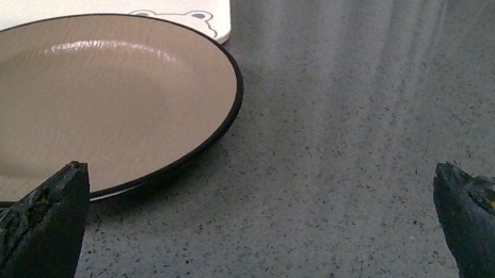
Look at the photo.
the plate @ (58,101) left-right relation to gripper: Left
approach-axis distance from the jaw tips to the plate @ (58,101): 191 mm
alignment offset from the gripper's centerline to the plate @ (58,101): Left: 129 mm; down: 104 mm
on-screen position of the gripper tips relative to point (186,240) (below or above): Above
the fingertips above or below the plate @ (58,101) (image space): Below
